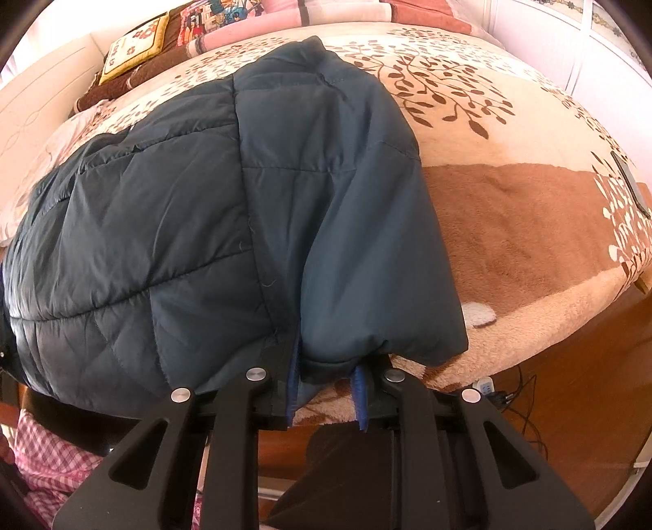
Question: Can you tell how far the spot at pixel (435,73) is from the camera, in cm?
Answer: It's 28.8cm away.

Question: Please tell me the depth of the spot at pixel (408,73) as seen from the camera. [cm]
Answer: The camera is 28.5cm from the spot at pixel (408,73).

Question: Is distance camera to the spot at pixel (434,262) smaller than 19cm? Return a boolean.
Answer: True

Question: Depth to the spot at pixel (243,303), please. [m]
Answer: It's 0.116m away.

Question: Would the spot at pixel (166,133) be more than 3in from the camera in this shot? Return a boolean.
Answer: True

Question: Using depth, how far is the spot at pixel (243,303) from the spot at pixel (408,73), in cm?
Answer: Roughly 39.3cm in a straight line.

